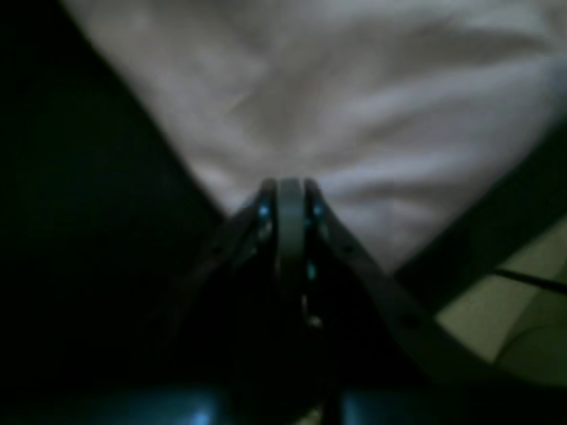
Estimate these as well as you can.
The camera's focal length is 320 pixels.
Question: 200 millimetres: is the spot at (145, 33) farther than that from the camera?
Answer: no

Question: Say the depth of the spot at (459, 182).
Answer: 163 millimetres

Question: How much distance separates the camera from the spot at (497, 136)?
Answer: 167 millimetres

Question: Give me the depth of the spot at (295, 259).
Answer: 101 millimetres

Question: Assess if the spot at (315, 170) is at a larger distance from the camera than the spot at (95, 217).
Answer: yes

